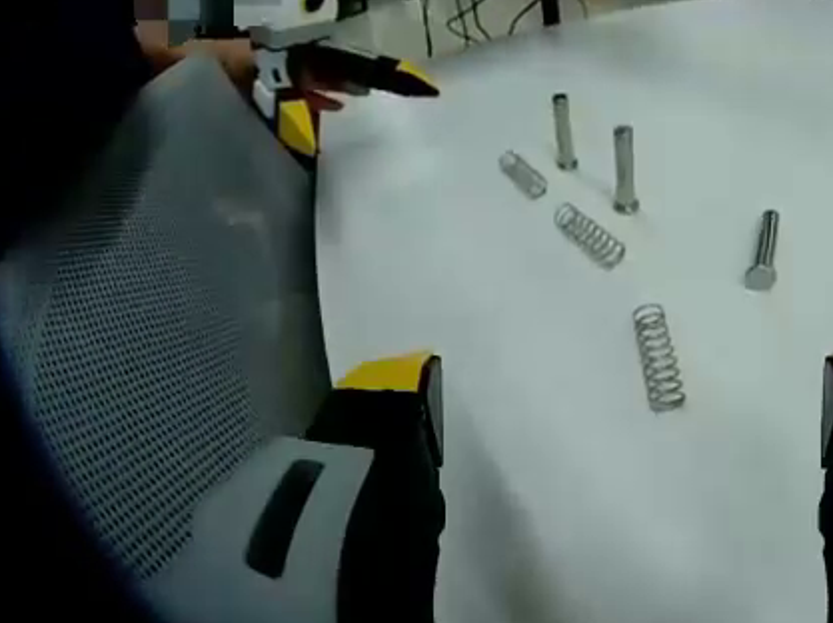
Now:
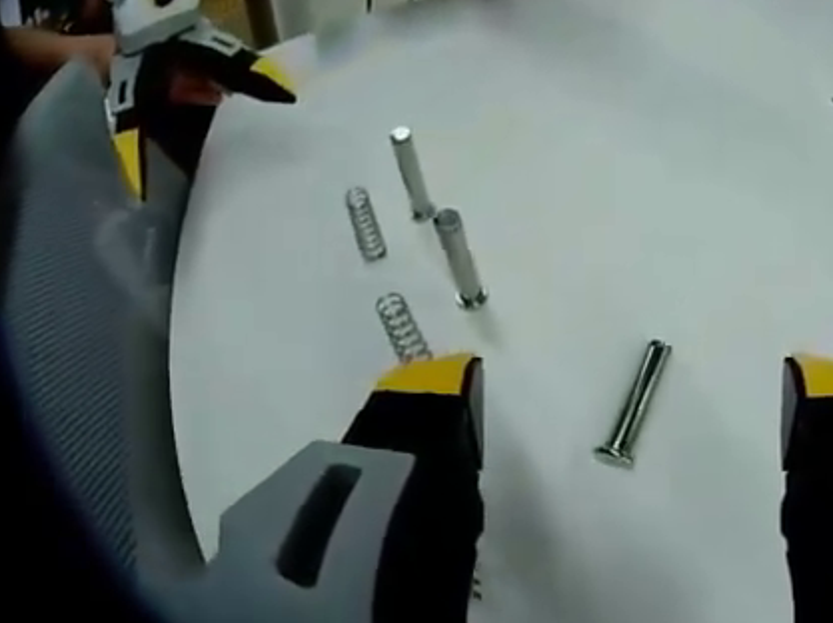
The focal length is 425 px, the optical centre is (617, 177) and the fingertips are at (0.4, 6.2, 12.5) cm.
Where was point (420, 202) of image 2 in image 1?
[567, 156]
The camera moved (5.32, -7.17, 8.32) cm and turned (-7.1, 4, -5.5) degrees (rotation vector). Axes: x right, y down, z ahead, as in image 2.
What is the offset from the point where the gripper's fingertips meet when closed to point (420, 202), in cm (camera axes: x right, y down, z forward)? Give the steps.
Same point in image 1: (567, 156)
Lens distortion: too large to triangulate
Depth by eye ≈ 22.3 cm
Right of the camera ≈ -11.2 cm
Down from the camera ≈ 1.4 cm
From the fingertips = (right, down, depth) - fingertips = (-11.2, 1.4, 22.3) - (0.4, 6.2, 12.5) = (-11.6, -4.8, 9.8) cm
Between the fingers? no
